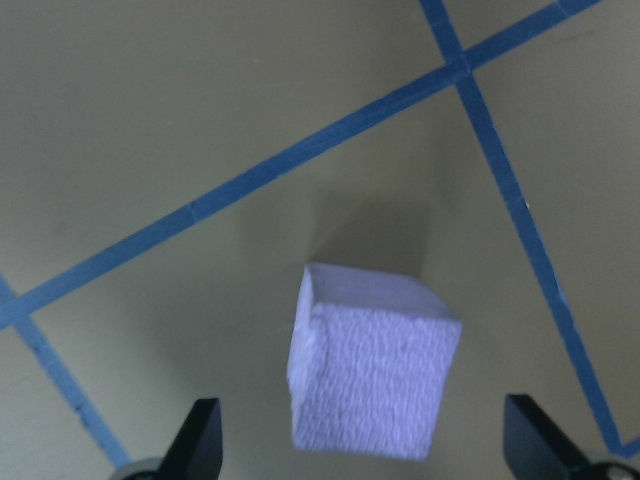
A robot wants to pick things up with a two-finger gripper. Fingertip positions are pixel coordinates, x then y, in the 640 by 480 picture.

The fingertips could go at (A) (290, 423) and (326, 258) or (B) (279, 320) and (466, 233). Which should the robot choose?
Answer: A

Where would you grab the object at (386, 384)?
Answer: [[270, 385], [456, 309]]

